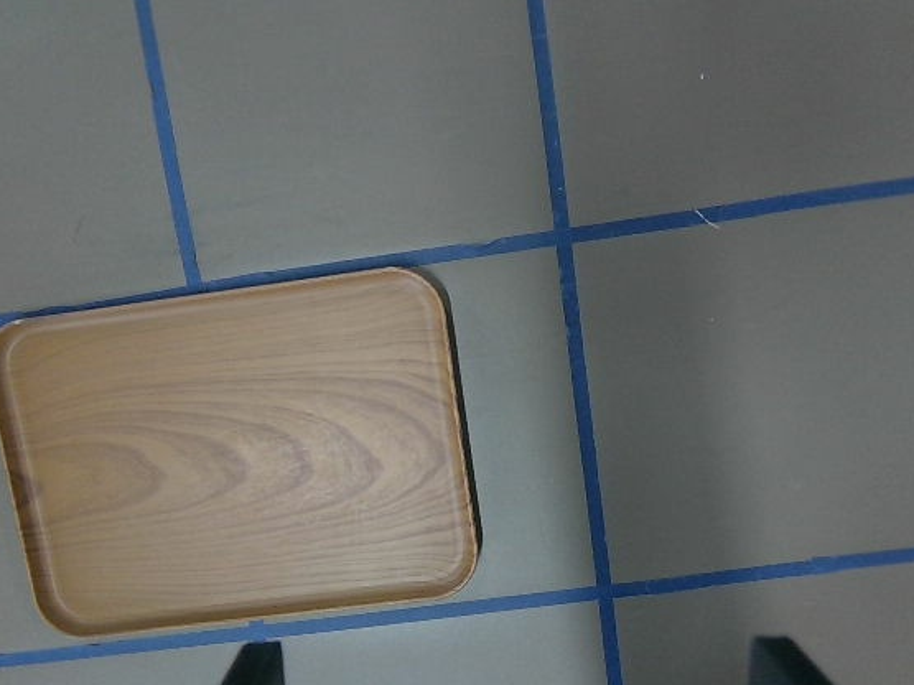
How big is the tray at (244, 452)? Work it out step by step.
Physical span ≈ 31.4 cm
Opposite edges: (11, 489), (461, 426)
Span in pixels = √((461 - 11)² + (489 - 426)²) = 454 px
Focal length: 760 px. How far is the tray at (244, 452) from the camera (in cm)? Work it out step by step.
Depth = focal length · physical span / span in pixels = 760 · 31.4 / 454 = 52.6 cm
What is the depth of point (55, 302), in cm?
51.1
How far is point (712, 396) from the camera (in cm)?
50.1
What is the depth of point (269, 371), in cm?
51.0
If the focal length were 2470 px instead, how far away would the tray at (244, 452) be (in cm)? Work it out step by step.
Depth = focal length · physical span / span in pixels = 2470 · 31.4 / 454 = 170.8 cm
